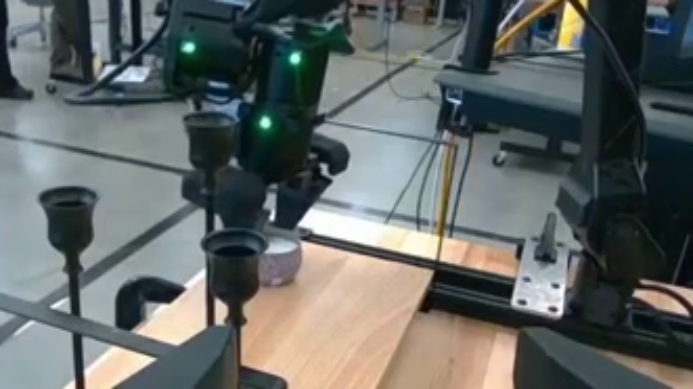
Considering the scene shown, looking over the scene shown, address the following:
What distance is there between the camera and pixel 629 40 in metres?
0.563

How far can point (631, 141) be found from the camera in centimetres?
61.2

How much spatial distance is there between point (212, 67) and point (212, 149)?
63 millimetres

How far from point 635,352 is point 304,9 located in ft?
1.776

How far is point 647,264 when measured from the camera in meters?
0.657

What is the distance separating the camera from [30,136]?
3.473 meters

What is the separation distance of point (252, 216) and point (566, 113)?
75.0 centimetres

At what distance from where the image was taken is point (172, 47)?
53.0 centimetres

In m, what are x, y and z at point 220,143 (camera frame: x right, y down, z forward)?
(-0.100, -0.040, 0.536)

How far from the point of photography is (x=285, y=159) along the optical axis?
1.810 feet

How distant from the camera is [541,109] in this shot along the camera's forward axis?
1.179 metres

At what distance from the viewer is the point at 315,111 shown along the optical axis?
0.550 metres

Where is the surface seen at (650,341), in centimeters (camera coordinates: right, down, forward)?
(33.7, 16.5, 75.7)

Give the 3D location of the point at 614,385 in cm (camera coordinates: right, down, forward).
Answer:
(3.2, 2.3, 8.2)

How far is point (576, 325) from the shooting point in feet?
2.511
